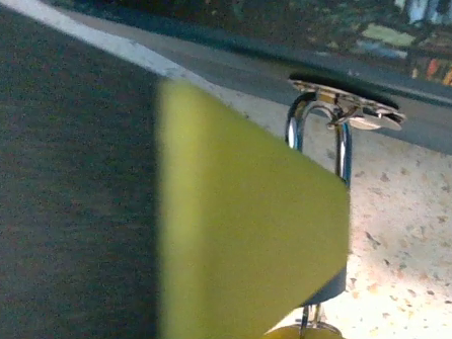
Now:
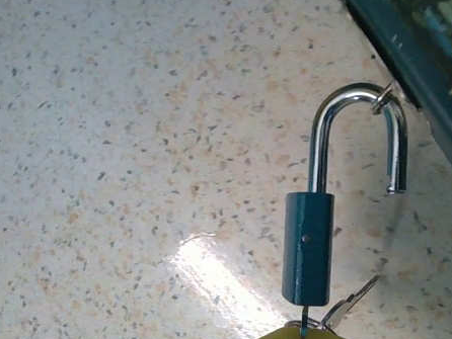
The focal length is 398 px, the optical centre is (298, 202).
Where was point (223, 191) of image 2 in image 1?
hidden
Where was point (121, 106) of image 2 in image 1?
hidden
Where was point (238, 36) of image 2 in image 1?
hidden
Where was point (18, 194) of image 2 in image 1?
hidden
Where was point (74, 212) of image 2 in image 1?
hidden
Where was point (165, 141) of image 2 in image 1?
hidden
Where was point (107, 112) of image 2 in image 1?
hidden
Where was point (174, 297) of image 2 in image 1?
out of view
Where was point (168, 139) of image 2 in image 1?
hidden
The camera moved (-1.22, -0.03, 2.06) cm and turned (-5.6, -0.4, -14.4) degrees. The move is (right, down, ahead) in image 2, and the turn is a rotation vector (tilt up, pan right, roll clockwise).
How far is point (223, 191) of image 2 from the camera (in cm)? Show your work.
Same point in image 1: hidden, so can't triangulate
Depth by eye ≈ 14.6 cm
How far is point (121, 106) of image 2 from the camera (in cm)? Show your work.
Same point in image 1: hidden, so can't triangulate
Depth by eye ≈ 16.2 cm
